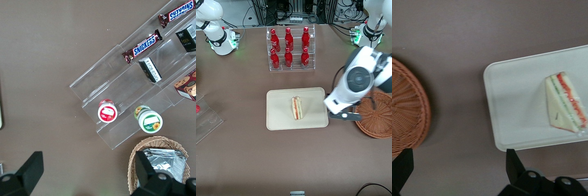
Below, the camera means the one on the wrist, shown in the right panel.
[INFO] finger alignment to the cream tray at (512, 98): 12.1 centimetres to the right / 1.3 centimetres up
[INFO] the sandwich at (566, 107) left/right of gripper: Right
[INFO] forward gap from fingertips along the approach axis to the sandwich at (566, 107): 19.7 centimetres
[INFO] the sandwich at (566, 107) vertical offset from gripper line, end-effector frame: 0.4 centimetres up
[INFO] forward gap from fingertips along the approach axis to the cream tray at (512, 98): 26.9 centimetres
